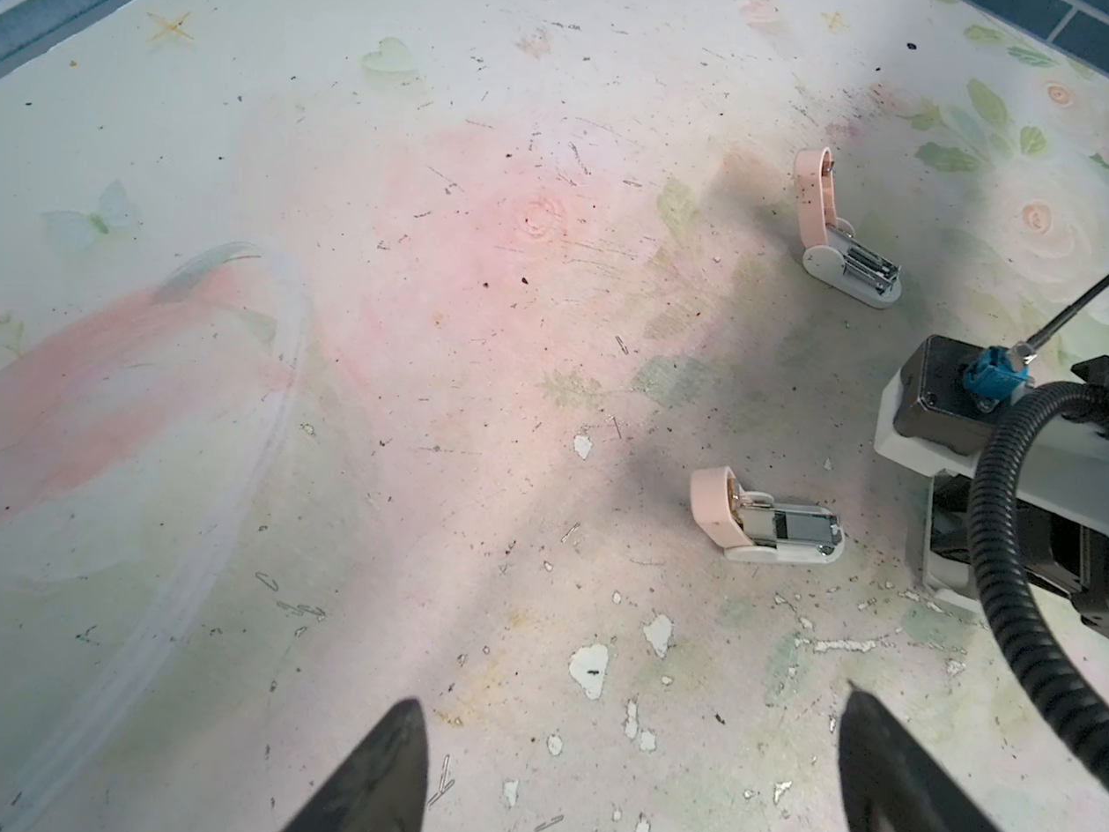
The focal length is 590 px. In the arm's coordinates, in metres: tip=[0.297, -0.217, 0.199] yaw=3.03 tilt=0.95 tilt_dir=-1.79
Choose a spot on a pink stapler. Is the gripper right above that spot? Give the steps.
Pink stapler: at (843, 265)
Going straight down, the gripper lands at: (560, 710)
Gap right in the picture ≈ 0.161 m
Gap up in the picture ≈ 0.225 m
Picture right, in the arm's axes = (cos(yaw), sin(yaw)) = (cos(3.03), sin(3.03)) = (-0.994, 0.111)
Picture up, in the arm's axes = (-sin(yaw), cos(yaw)) = (-0.111, -0.994)
Move = gap right × picture right + gap up × picture up = 0.161 × (-0.994, 0.111) + 0.225 × (-0.111, -0.994) = (-0.185, -0.206) m
New position = tip + move = (0.297, -0.217) + (-0.185, -0.206) = (0.112, -0.423) m
Distance to move = √((-0.185)² + (-0.206)²) = 0.277 m
Lined up (within 0.02 m)? 0.277 ≥ 0.02, so no
